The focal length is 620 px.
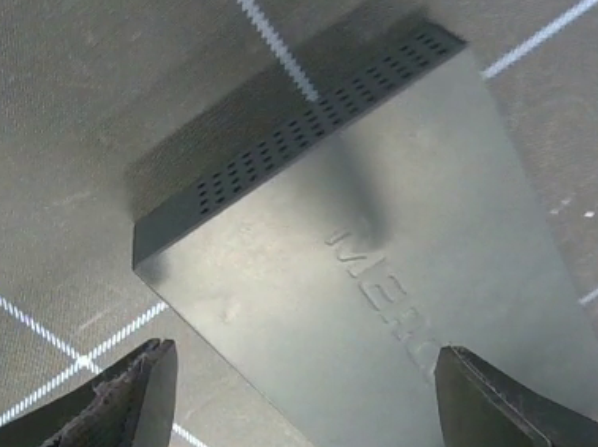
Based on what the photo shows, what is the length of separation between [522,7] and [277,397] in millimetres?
131

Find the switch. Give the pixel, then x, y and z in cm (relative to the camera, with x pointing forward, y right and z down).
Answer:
[397, 310], at (18.1, 2.9, 2.6)

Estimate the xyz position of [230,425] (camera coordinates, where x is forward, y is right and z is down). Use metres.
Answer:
(0.226, -0.026, 0.075)

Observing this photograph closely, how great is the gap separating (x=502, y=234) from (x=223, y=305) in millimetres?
81

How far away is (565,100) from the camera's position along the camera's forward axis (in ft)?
0.613

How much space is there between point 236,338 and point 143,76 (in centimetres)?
7.4

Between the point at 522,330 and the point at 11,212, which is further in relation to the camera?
the point at 522,330

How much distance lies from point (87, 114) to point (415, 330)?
110 millimetres

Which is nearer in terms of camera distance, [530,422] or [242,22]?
[530,422]

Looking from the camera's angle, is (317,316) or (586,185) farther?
(586,185)

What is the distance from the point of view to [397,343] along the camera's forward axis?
0.187m

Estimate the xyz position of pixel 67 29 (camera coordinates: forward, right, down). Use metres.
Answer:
(0.153, -0.055, -0.046)

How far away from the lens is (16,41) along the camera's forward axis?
0.498 feet

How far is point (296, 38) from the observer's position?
16.4 centimetres

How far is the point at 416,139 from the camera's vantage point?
0.156 m

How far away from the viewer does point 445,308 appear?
185 mm

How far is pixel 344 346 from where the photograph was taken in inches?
7.23

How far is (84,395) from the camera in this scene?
10.6 cm
